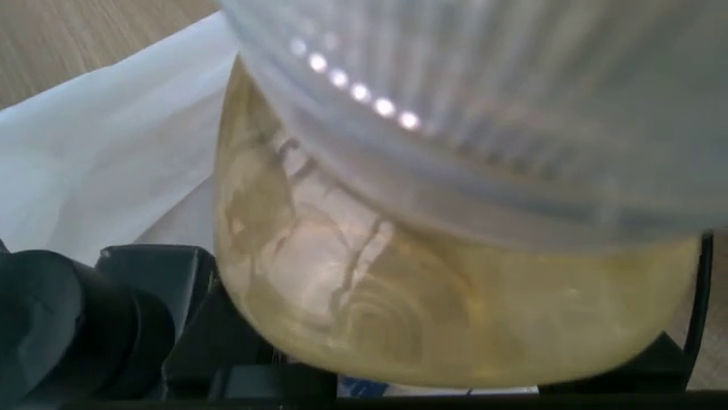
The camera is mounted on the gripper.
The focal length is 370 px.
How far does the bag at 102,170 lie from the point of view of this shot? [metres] 0.20 metres
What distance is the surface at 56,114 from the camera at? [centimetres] 18 centimetres
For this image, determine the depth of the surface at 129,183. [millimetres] 205 millimetres
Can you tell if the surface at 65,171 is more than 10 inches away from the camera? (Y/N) N
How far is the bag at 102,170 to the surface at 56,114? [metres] 0.03 metres
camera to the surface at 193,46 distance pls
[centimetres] 21 centimetres
